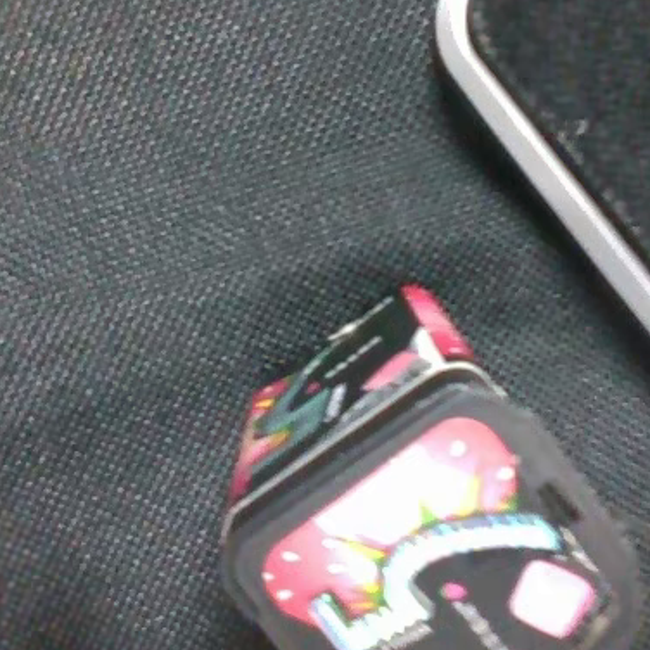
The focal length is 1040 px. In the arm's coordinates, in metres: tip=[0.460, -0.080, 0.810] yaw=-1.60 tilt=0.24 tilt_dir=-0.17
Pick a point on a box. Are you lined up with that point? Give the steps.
Box: pixel (424, 540)
Going straight down, the gripper lands at: (395, 525)
Offset right in the picture ≈ 0.004 m
Offset up in the picture ≈ -0.002 m
Picture right, in the arm's axes = (cos(yaw), sin(yaw)) = (cos(-1.60), sin(-1.60)) = (-0.029, -1.000)
Picture up, in the arm's axes = (-sin(yaw), cos(yaw)) = (1.000, -0.029)
Move = offset right × picture right + offset up × picture up = 0.004 × (-0.029, -1.000) + (-0.002) × (1.000, -0.029) = (-0.002, -0.004) m
Goal = tip + move = (0.460, -0.080) + (-0.002, -0.004) = (0.458, -0.084) m
Length of the move = √((-0.002)² + (-0.004)²) = 0.004 m
Lined up (within 0.02 m)? 0.004 < 0.02, so yes
